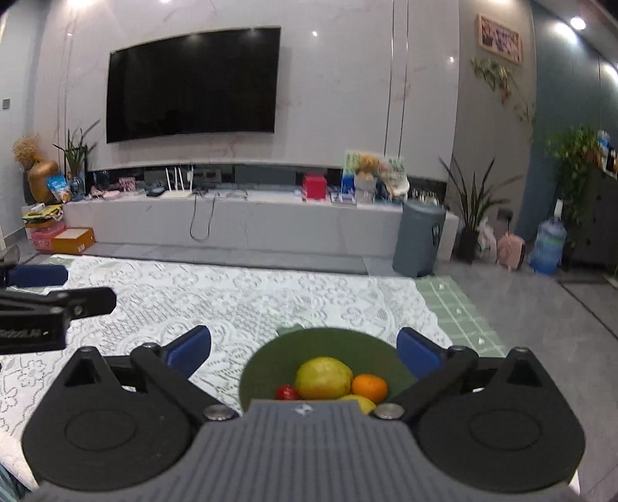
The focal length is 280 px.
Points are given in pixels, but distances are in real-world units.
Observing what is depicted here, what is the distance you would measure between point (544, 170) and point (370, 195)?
5.202 feet

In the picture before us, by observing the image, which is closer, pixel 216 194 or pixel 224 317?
pixel 224 317

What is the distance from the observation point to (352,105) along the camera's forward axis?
1.603 metres

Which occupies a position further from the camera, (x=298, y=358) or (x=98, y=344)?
(x=98, y=344)

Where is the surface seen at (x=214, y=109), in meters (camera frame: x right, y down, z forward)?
(-0.541, -0.910, 1.521)

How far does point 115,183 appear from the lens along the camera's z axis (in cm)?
183.9

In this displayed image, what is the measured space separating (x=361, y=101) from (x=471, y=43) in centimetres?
102.1

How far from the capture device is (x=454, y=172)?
1725mm

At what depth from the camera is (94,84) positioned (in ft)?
4.609

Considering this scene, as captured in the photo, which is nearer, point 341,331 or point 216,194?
point 341,331

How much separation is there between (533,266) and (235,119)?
2.383 meters

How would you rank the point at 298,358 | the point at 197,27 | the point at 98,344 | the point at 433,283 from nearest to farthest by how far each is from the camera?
the point at 298,358 < the point at 98,344 < the point at 433,283 < the point at 197,27

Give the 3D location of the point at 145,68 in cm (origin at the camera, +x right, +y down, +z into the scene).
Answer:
(-102.7, -124.5, 135.8)

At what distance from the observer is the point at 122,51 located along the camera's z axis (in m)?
1.281

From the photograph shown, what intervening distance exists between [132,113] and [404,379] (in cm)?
205.3

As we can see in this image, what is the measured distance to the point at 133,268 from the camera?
2.037 feet

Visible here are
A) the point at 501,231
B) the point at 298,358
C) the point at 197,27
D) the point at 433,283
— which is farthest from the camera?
the point at 501,231

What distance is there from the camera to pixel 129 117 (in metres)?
1.502

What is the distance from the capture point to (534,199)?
1.778 m

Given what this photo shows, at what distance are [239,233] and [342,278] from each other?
3.786ft

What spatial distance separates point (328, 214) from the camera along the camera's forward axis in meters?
1.640

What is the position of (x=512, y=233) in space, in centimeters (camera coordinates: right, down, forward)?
(169.9, -22.3, 191.4)

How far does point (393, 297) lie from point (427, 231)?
975mm
